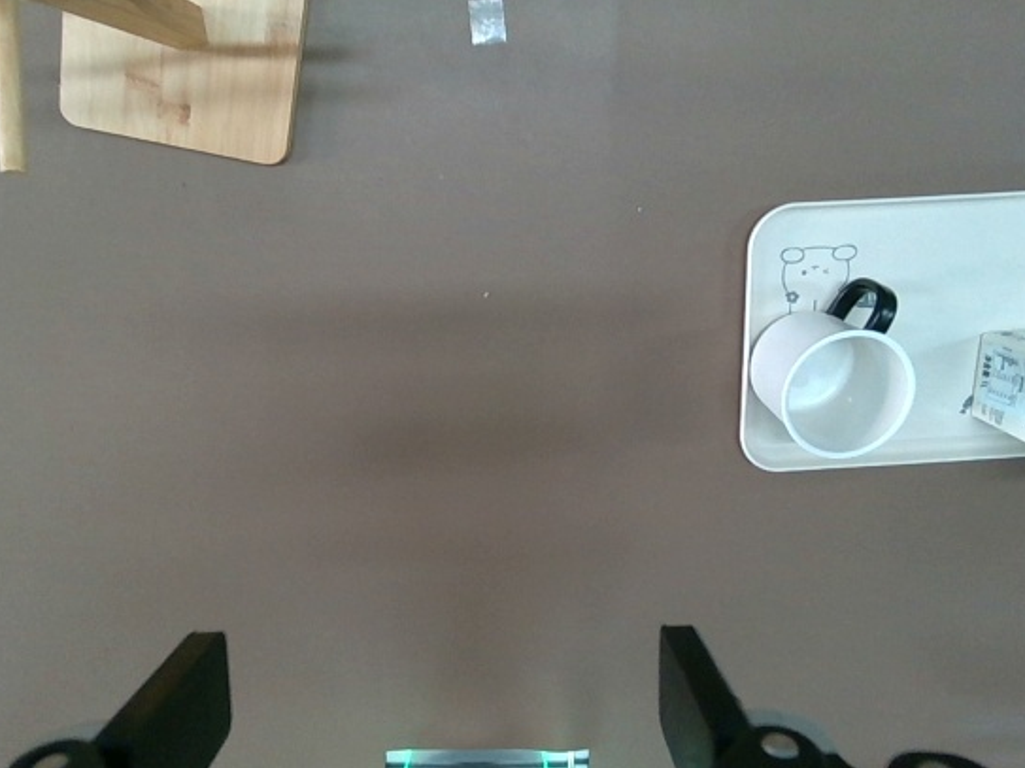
A grasp on the cup requires a jaw opening of about 0.095 meters.
